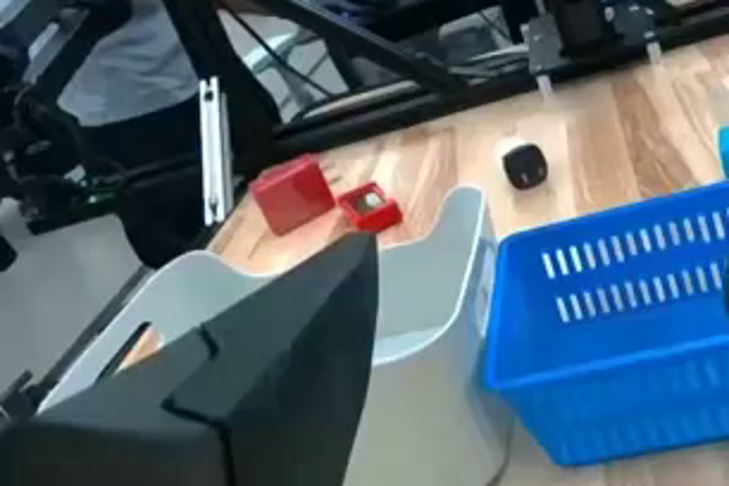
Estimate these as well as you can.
Would you mind estimating how wide the red block located at (294, 194) is?
A) 217 millimetres B) 54 millimetres C) 27 millimetres D) 108 millimetres
B
Estimate the real-world distance between the blue slatted plastic bin located at (642, 360) and the red block located at (294, 194).
A) 54 millimetres B) 209 millimetres C) 411 millimetres D) 106 millimetres
C
